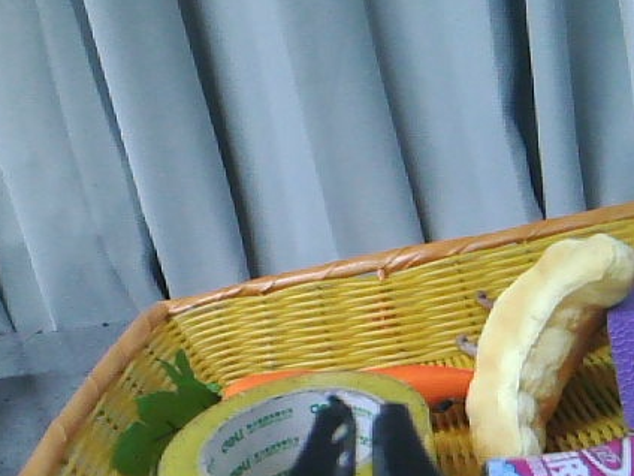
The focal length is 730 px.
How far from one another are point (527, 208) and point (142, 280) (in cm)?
34.7

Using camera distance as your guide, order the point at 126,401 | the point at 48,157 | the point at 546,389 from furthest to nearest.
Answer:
the point at 48,157 → the point at 126,401 → the point at 546,389

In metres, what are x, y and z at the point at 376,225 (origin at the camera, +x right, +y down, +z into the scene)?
(0.052, -0.011, 0.642)

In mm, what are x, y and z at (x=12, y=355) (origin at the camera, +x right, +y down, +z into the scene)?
(-264, 102, 654)

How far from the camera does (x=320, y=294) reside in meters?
0.466

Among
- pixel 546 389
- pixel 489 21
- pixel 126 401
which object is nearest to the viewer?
pixel 546 389

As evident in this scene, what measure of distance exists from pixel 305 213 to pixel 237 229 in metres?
0.065

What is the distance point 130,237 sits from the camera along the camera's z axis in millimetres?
655

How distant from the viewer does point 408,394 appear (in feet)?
1.024

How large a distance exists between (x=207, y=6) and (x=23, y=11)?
0.476 feet

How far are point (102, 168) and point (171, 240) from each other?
83 millimetres

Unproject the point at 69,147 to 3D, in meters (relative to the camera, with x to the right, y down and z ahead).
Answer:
(-0.208, -0.076, 0.634)

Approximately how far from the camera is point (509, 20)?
59.1cm

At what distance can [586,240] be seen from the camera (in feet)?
1.076

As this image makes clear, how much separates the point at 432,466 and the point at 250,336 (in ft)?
1.271

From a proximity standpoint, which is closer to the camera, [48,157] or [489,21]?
[489,21]

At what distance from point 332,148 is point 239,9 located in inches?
5.38

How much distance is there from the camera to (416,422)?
0.287 m

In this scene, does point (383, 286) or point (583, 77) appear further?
point (583, 77)

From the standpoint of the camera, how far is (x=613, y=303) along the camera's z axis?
0.321 metres

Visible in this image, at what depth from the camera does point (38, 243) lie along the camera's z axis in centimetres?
66.7

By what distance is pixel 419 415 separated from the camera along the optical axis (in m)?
0.292
